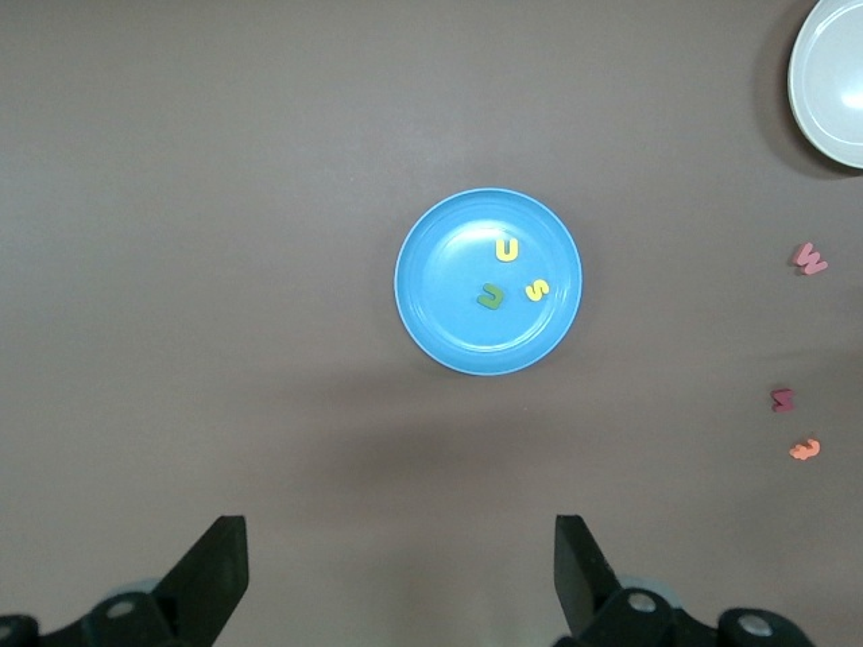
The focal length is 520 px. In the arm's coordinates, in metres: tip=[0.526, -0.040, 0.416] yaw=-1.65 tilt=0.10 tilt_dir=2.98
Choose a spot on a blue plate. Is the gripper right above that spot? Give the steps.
Blue plate: pixel (447, 302)
Where the gripper would land: (429, 317)
Gap right in the picture ≈ 0.019 m
Gap up in the picture ≈ 0.016 m
Picture right, in the arm's axes = (cos(yaw), sin(yaw)) = (cos(-1.65), sin(-1.65)) = (-0.079, -0.997)
Picture up, in the arm's axes = (-sin(yaw), cos(yaw)) = (0.997, -0.079)
Move = gap right × picture right + gap up × picture up = 0.019 × (-0.079, -0.997) + 0.016 × (0.997, -0.079) = (0.014, -0.020) m
New position = tip + move = (0.526, -0.040) + (0.014, -0.020) = (0.540, -0.060) m
Length of the move = √(0.014² + (-0.020)²) = 0.024 m
Lined up (within 0.02 m)? 0.024 ≥ 0.02, so no
